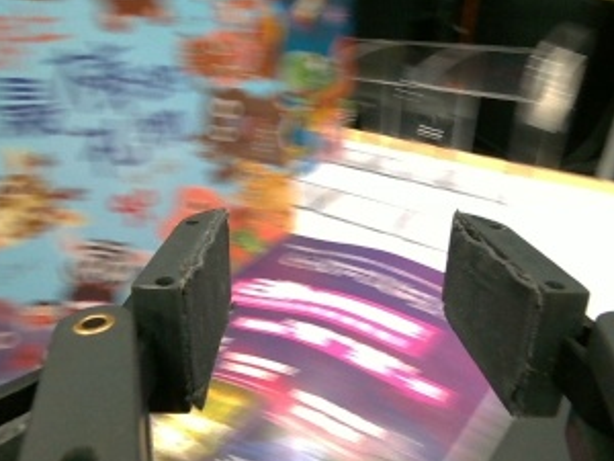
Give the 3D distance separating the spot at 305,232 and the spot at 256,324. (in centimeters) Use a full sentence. The vector from the spot at 305,232 to the spot at 256,324 has a length of 15.0 centimetres.
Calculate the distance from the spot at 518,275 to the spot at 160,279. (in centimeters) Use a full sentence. distance from the spot at 518,275 to the spot at 160,279 is roughly 6.0 centimetres
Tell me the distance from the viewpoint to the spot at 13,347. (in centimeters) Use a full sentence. In this image, the depth of the spot at 13,347 is roughly 21.4 centimetres.
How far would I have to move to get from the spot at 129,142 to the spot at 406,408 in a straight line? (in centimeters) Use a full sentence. The real-world distance between the spot at 129,142 and the spot at 406,408 is approximately 18.8 centimetres.
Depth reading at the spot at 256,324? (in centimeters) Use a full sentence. Measured from the camera, the spot at 256,324 is 23.1 centimetres away.
